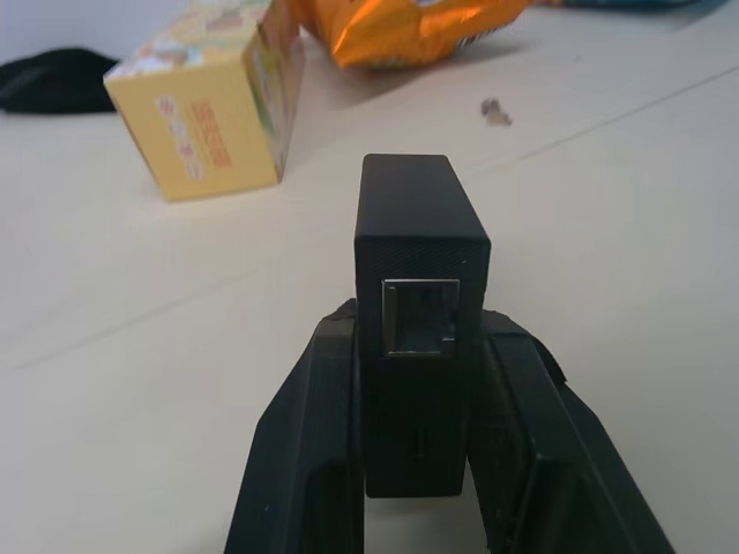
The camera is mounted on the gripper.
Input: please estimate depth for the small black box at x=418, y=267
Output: about 2.7 inches
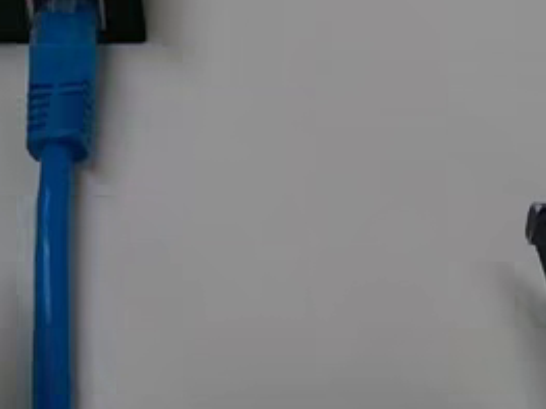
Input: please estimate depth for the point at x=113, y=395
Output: about 4.4 inches
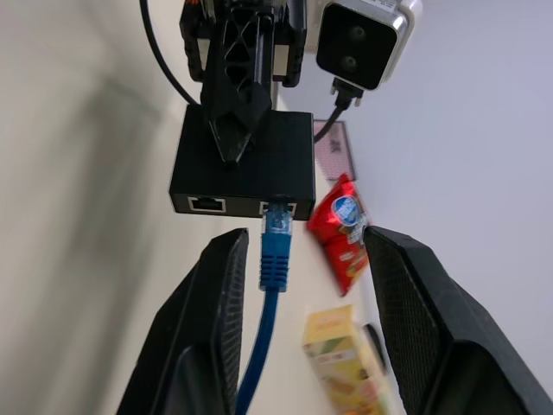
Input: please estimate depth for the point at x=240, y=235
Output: about 3.5 inches
